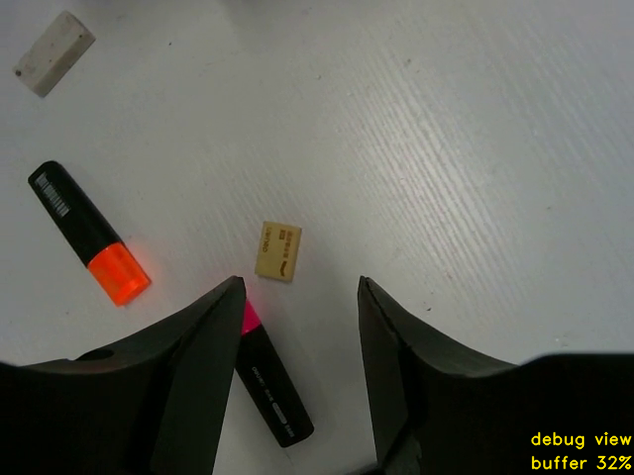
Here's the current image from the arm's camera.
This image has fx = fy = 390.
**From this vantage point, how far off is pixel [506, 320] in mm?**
approximately 225 millimetres

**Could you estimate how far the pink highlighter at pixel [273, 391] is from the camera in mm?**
approximately 230 millimetres

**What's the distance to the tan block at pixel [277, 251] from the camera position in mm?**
approximately 230 millimetres

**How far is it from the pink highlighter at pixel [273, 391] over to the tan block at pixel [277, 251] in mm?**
approximately 83 millimetres

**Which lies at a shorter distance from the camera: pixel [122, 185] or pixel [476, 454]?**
pixel [476, 454]

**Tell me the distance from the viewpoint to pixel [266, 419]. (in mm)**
approximately 235 millimetres

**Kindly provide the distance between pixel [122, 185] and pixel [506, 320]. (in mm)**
approximately 255 millimetres

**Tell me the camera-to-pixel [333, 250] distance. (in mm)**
approximately 237 millimetres

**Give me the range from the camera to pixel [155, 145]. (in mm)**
approximately 251 millimetres

